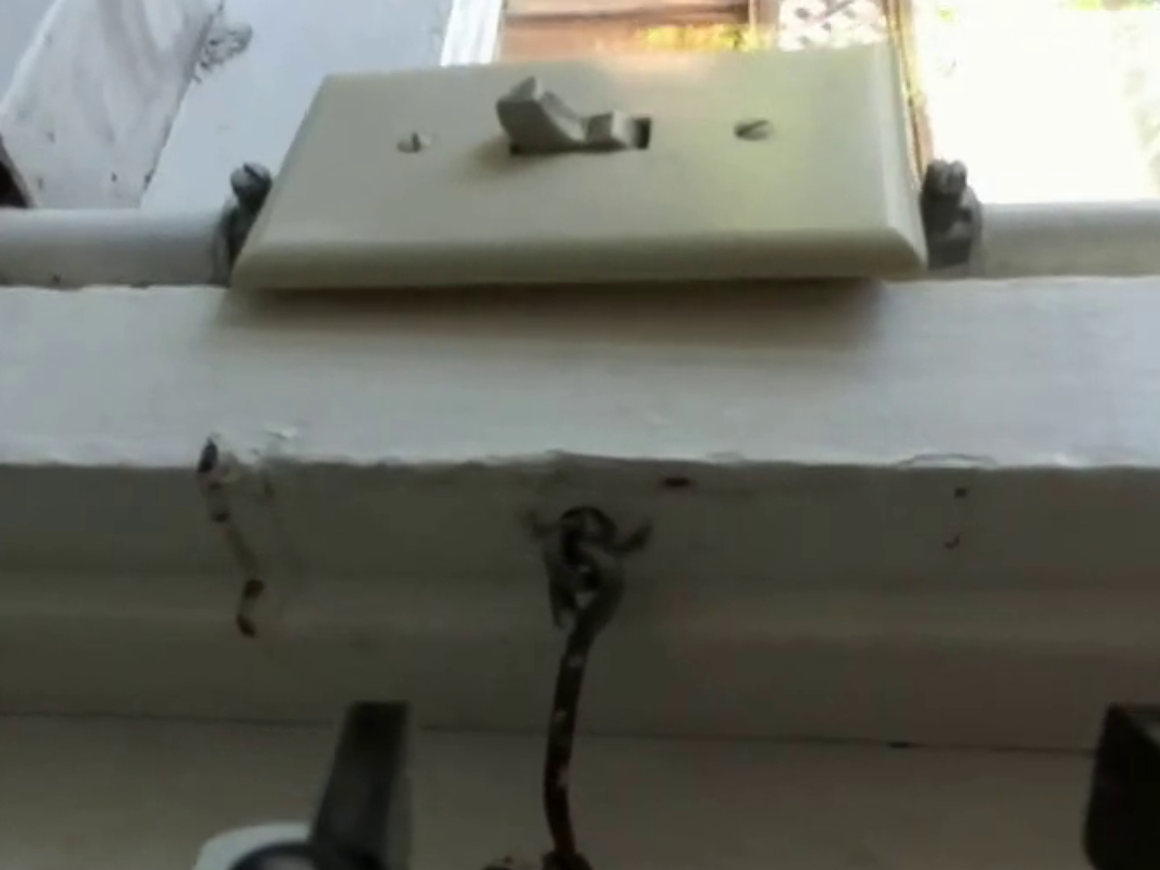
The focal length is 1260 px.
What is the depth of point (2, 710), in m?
0.245
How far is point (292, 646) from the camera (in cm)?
21.9
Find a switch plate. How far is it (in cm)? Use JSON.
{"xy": [764, 192], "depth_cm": 20.4}
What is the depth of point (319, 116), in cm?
23.7
